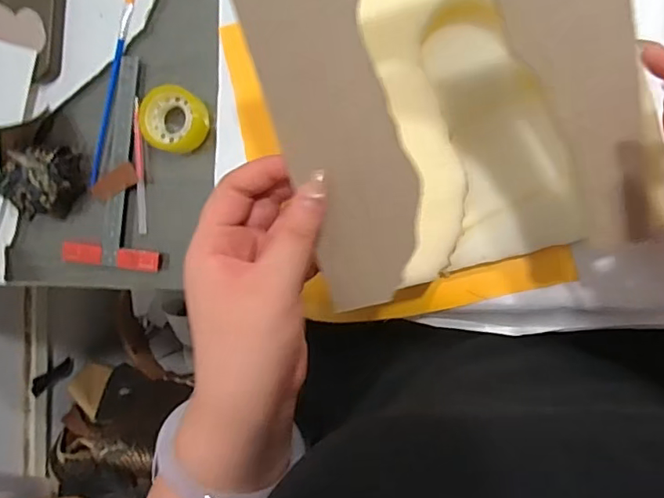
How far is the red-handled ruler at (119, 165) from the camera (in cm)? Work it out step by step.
Opposite edges: (127, 56), (127, 270)
Physical span: about 17.3 cm
Span in pixels = 270 - 56 = 214 px
Focal length: about 520 px
Distance = focal length * physical span / span in pixels = 520 * 17.3 / 214 = 42.0 cm
